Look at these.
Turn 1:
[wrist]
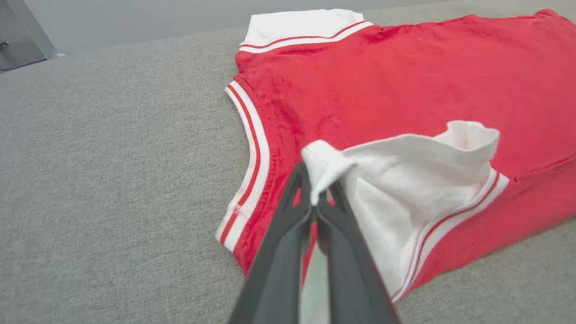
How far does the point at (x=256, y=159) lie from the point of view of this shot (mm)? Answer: 204
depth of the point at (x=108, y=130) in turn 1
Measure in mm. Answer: 237
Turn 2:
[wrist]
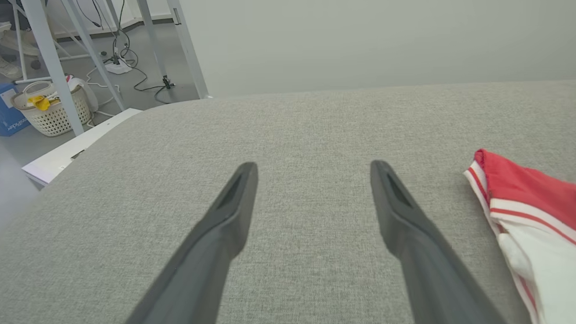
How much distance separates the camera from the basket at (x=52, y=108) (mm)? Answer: 1067
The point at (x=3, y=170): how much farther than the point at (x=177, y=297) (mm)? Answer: 992
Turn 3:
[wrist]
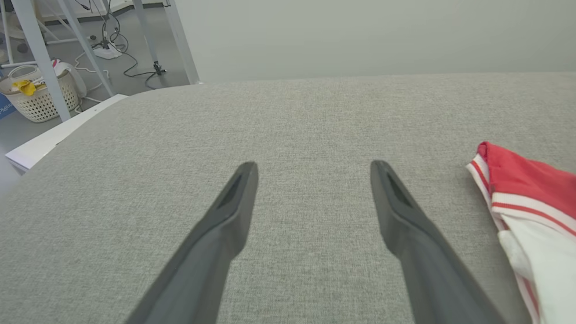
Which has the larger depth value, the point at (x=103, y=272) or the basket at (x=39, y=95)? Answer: basket at (x=39, y=95)
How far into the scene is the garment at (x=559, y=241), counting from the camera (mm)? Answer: 145
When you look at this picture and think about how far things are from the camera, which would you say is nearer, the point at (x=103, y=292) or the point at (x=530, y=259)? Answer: point at (x=530, y=259)
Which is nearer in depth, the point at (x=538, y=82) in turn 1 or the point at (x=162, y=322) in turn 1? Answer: point at (x=162, y=322) in turn 1
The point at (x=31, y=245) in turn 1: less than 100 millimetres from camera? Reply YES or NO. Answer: NO
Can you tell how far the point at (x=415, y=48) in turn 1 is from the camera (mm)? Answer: 280
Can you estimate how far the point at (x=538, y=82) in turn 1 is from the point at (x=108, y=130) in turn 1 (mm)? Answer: 382
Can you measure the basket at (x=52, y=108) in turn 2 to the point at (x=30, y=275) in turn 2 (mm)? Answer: 1131
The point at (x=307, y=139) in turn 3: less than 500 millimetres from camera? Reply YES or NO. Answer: YES
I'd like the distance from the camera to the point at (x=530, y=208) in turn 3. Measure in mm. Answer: 155
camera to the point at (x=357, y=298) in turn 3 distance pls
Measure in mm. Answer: 156
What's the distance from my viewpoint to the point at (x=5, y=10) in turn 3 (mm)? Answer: 1768
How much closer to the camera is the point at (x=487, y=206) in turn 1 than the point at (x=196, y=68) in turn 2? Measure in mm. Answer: 454
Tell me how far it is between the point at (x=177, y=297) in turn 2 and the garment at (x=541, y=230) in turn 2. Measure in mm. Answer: 202
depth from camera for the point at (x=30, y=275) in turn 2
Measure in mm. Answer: 217
